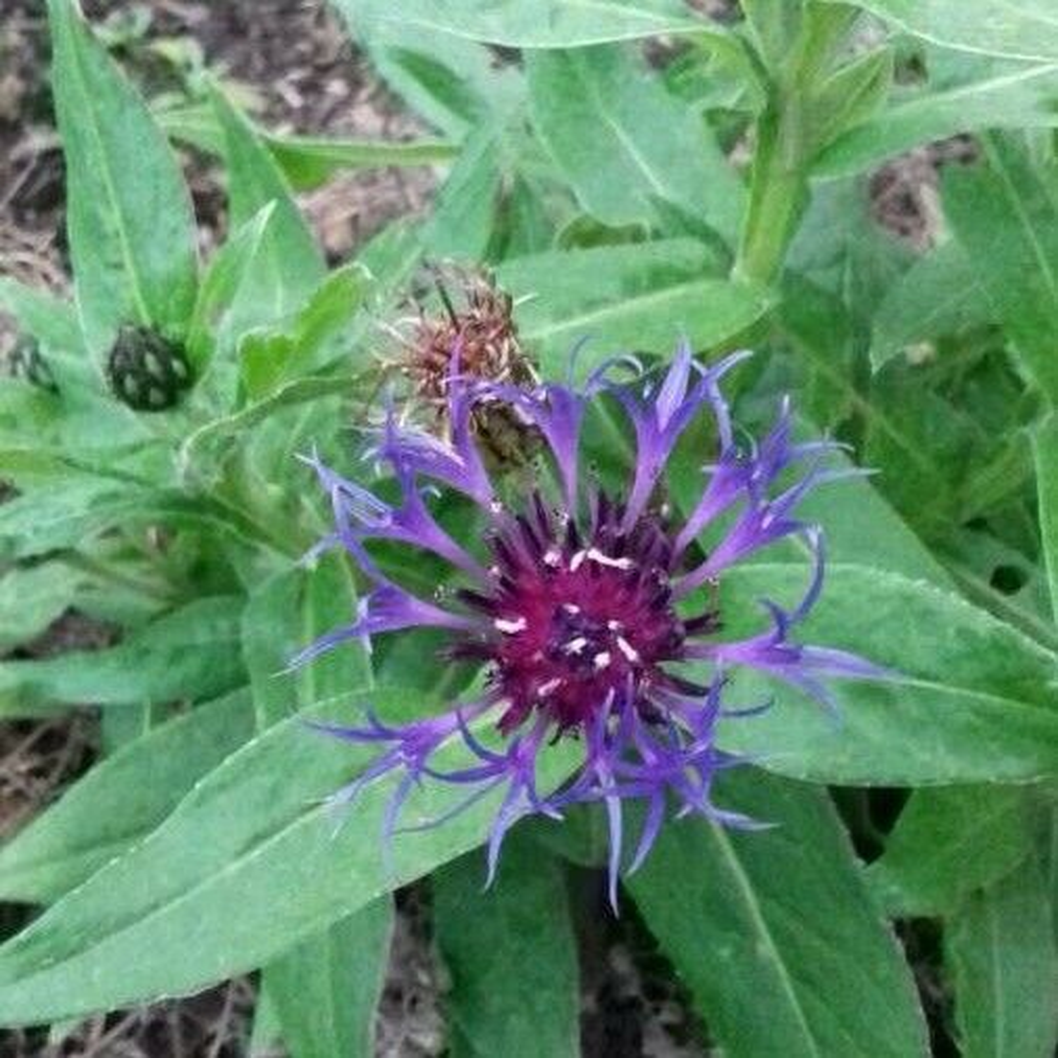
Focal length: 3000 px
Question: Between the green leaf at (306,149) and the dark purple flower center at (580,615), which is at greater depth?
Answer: The green leaf

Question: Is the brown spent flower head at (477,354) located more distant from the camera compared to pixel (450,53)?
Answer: No

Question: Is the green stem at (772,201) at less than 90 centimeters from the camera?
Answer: Yes

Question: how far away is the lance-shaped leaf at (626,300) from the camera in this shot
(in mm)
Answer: 355 millimeters

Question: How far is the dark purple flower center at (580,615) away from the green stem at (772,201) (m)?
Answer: 0.072 meters

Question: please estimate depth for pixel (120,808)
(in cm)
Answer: 39.3 centimeters

